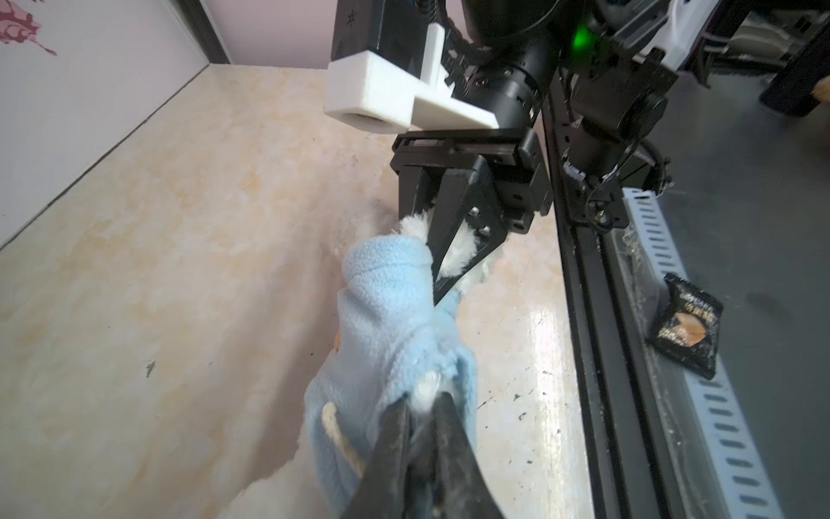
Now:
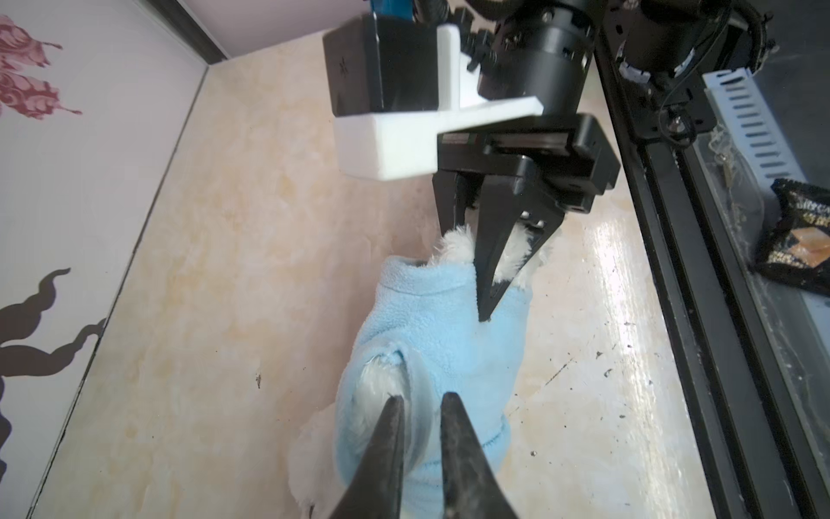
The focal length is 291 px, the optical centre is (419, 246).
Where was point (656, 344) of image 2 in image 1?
[567, 395]
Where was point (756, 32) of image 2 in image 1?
[660, 169]
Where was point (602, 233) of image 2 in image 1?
[534, 289]
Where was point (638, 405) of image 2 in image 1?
[545, 452]
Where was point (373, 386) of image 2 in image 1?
moved
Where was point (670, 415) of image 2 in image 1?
[571, 466]
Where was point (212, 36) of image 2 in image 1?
[222, 41]
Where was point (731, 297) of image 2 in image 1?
[631, 364]
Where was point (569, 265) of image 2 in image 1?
[502, 310]
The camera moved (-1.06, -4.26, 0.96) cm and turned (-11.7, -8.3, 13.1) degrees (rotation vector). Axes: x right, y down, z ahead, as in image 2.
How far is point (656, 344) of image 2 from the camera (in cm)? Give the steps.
Match in image 1: (567, 395)
Lens distortion: small, but non-square pixels can throw off triangulation
Depth by eye ≈ 24.7 cm
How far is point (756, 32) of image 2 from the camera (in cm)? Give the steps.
Match in image 1: (660, 169)
Lens distortion: small, but non-square pixels can throw off triangulation
Depth by eye ≈ 30.2 cm
